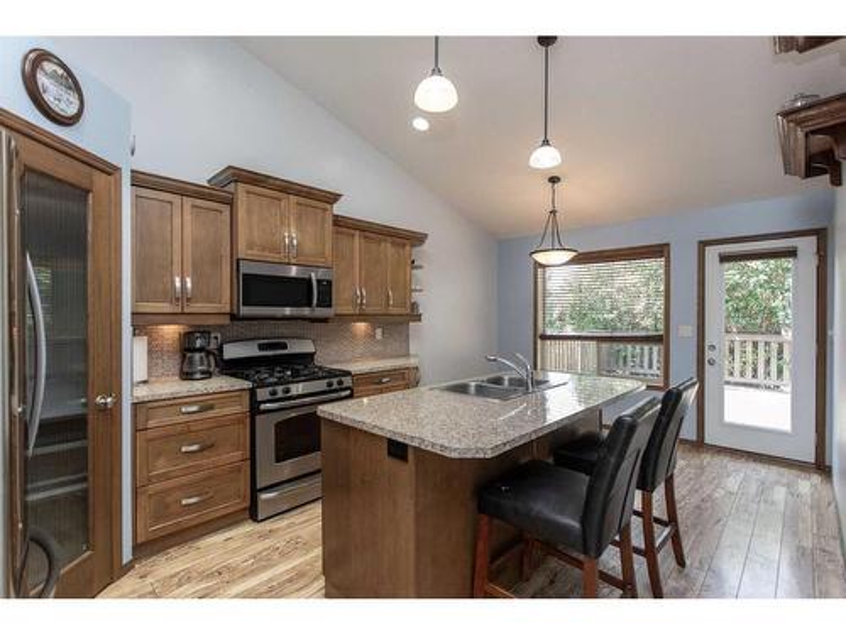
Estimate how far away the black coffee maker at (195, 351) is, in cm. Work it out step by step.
Opposite edges: (197, 329), (197, 380)
Actual size ≈ 35.0 cm
Apparent size = 380 − 329 = 51 px
Focal length ≈ 410 px
Distance = focal length × actual size ÷ apparent size = 410 × 35.0 ÷ 51 = 281.4 cm
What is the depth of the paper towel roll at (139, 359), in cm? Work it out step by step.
Opposite edges: (140, 335), (139, 383)
Actual size ≈ 30.1 cm
Apparent size = √((140 − 139)² + (383 − 335)²) = 48 px
Distance = focal length × actual size ÷ apparent size = 410 × 30.1 ÷ 48 = 257.1 cm
